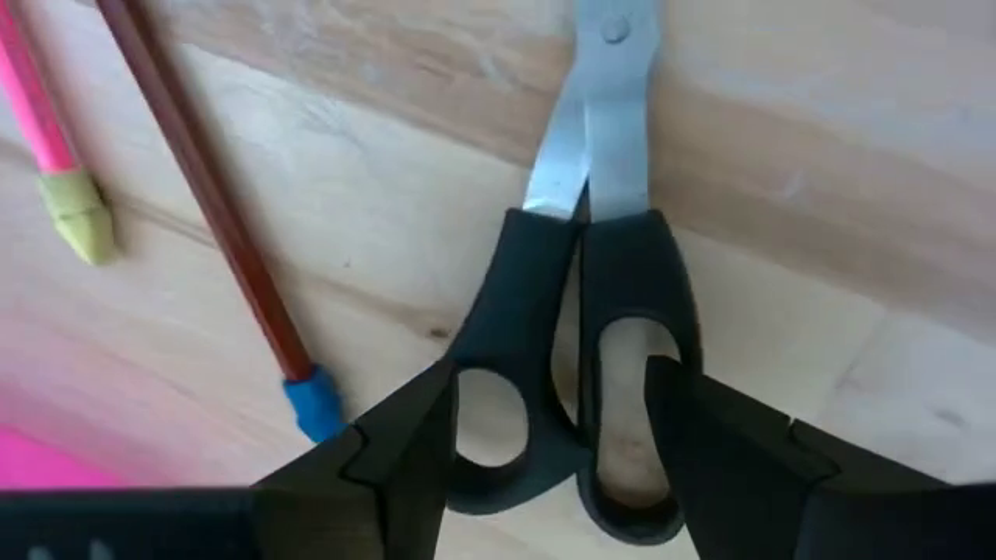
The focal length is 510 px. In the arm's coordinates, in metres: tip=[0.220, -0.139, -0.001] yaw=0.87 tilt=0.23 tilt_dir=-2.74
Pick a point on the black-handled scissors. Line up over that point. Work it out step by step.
Black-handled scissors: at (584, 311)
Where the gripper would land: (548, 373)
Gap right in the image ≈ 0.007 m
Gap up in the image ≈ 0.014 m
Image right, in the arm's axes = (cos(yaw), sin(yaw)) = (cos(0.87), sin(0.87)) = (0.645, 0.764)
Image up, in the arm's axes = (-sin(yaw), cos(yaw)) = (-0.764, 0.645)
Move = gap right * image right + gap up * image up = 0.007 * (0.645, 0.764) + 0.014 * (-0.764, 0.645) = (-0.006, 0.014) m
New position = tip + move = (0.220, -0.139) + (-0.006, 0.014) = (0.214, -0.125) m
Length of the move = sqrt((-0.006)^2 + 0.014^2) = 0.015 m
Lined up already (within 0.02 m)? 0.015 < 0.02, so yes
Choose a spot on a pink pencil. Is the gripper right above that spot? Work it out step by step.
Pink pencil: at (45, 140)
Where the gripper would land: (548, 373)
Gap right in the image ≈ -0.131 m
Gap up in the image ≈ 0.050 m
Image right, in the arm's axes = (cos(yaw), sin(yaw)) = (cos(0.87), sin(0.87)) = (0.645, 0.764)
Image up, in the arm's axes = (-sin(yaw), cos(yaw)) = (-0.764, 0.645)
Move = gap right * image right + gap up * image up = -0.131 * (0.645, 0.764) + 0.050 * (-0.764, 0.645) = (-0.123, -0.068) m
New position = tip + move = (0.220, -0.139) + (-0.123, -0.068) = (0.097, -0.207) m
Length of the move = sqrt((-0.123)^2 + (-0.068)^2) = 0.141 m
Lined up (within 0.02 m)? 0.141 >= 0.02, so no
